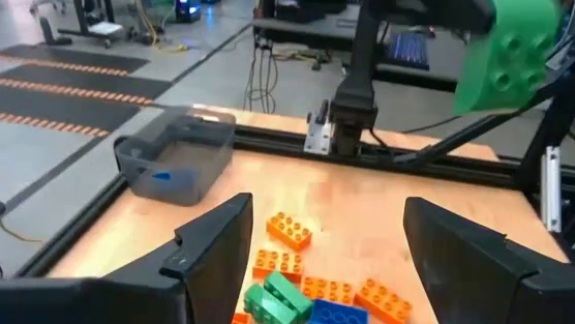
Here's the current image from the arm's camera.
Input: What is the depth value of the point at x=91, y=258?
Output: Around 461 mm
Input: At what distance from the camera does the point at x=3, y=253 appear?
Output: Around 1481 mm
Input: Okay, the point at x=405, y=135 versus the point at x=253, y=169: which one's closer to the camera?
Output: The point at x=253, y=169
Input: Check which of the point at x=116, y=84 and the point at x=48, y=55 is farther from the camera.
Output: The point at x=48, y=55
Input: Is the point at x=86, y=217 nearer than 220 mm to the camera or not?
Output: No
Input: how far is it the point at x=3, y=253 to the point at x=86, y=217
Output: Around 1383 mm
